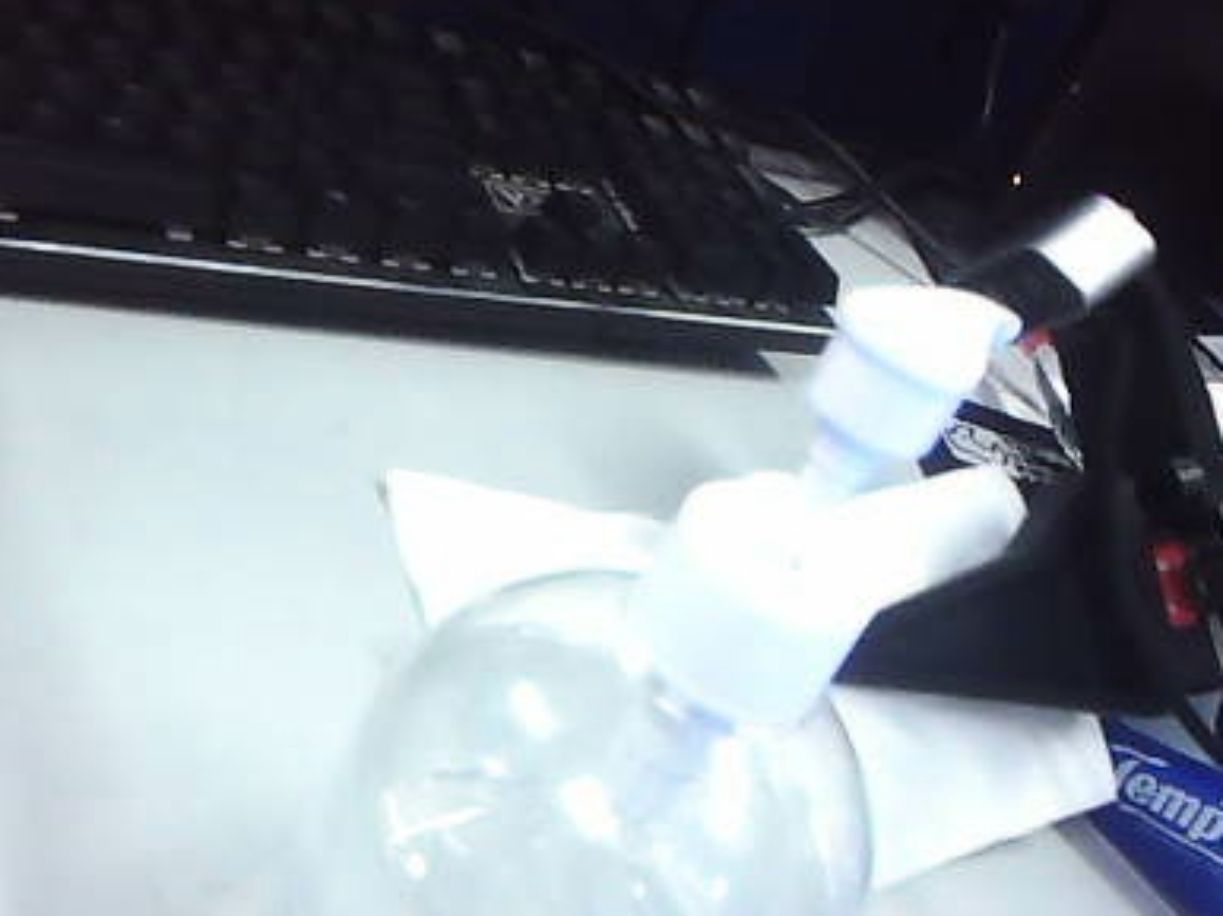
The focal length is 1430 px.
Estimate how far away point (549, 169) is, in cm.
50.5
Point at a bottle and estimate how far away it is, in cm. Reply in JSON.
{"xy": [590, 832], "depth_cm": 19.1}
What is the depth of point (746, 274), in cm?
50.7
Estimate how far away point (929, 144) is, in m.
0.784
